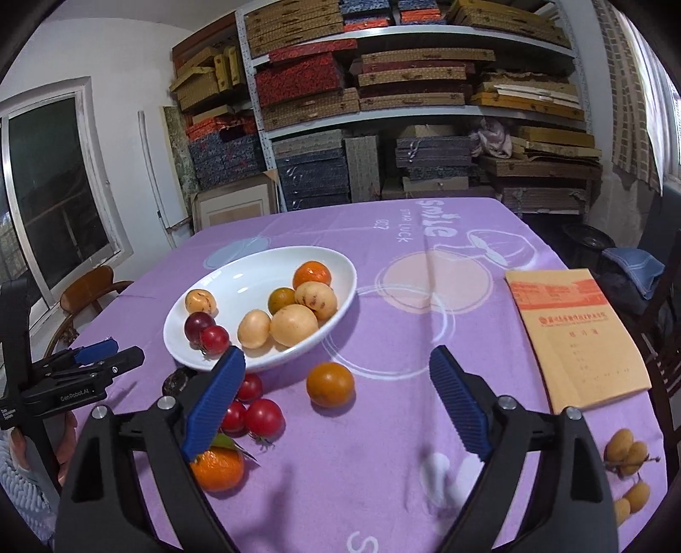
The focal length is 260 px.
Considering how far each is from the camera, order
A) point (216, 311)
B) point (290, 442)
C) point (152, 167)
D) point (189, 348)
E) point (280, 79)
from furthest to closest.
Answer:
point (152, 167), point (280, 79), point (216, 311), point (189, 348), point (290, 442)

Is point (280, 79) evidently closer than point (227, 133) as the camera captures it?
Yes

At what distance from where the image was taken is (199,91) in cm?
119.8

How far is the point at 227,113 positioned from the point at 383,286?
1.774 meters

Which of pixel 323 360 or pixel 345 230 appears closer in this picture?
pixel 323 360

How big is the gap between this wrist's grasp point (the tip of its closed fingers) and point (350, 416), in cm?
10.1

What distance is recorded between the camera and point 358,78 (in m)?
1.005

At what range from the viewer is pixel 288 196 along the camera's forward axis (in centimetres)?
146.8

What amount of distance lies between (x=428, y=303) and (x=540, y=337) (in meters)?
0.140

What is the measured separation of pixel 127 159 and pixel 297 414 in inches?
65.55

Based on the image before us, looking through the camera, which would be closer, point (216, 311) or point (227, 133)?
point (216, 311)

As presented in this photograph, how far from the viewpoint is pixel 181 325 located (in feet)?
1.009

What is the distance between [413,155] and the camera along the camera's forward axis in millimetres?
1185

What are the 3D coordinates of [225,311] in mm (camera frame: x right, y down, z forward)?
(-156, 44, 344)

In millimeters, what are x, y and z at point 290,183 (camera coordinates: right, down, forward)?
(-263, -558, 1428)

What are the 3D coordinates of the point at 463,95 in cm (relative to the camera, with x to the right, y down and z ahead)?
(62.8, -90.8, 92.9)

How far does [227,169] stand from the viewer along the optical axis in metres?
1.496

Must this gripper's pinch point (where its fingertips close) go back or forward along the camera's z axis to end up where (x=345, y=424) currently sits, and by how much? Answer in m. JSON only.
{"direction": "forward", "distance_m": 0.059}

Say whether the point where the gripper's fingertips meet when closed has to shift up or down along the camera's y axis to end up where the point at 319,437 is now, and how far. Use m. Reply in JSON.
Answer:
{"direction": "down", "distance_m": 0.089}

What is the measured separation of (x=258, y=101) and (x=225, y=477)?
61.69 inches

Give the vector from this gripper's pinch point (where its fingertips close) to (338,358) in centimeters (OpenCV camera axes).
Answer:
(0.1, 4.1, 12.4)

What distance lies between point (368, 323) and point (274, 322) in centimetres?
10.4

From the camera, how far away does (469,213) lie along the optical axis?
52.9cm

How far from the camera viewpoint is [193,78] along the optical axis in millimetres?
1125

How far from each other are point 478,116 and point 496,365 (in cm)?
136.9

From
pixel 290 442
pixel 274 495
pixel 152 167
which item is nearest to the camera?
pixel 274 495

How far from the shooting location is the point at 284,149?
4.381 feet
